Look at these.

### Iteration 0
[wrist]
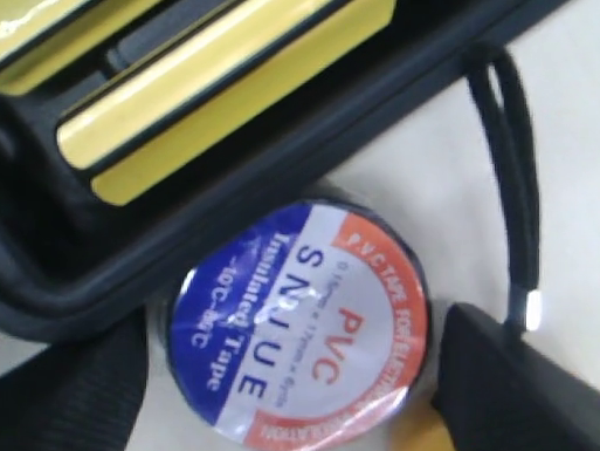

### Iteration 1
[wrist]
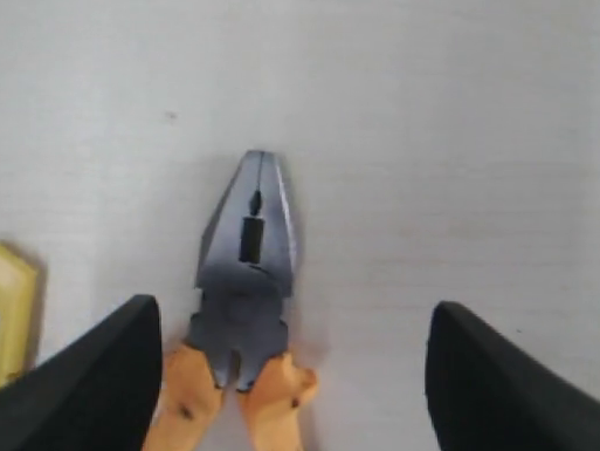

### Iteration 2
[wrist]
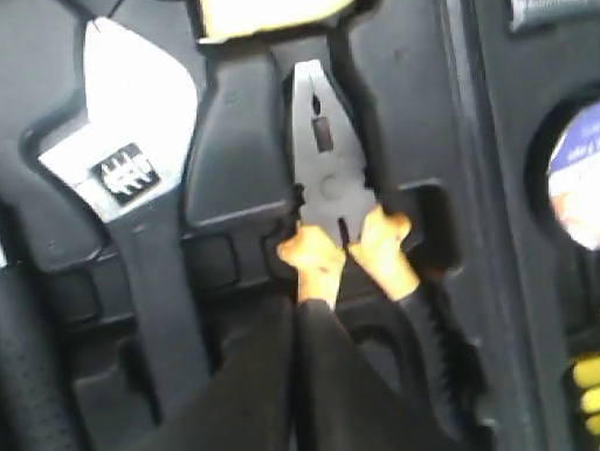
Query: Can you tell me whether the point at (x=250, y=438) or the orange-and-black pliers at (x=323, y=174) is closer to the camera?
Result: The point at (x=250, y=438).
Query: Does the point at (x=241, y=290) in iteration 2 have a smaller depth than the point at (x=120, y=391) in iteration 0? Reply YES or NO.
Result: NO.
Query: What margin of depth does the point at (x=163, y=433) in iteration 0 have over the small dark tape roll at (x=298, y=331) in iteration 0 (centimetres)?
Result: 2.4 cm.
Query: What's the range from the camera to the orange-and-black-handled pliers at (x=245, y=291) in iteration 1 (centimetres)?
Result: 15.4 cm.
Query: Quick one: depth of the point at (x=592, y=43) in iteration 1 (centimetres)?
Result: 17.0 cm.
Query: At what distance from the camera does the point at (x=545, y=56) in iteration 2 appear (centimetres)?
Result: 19.2 cm.
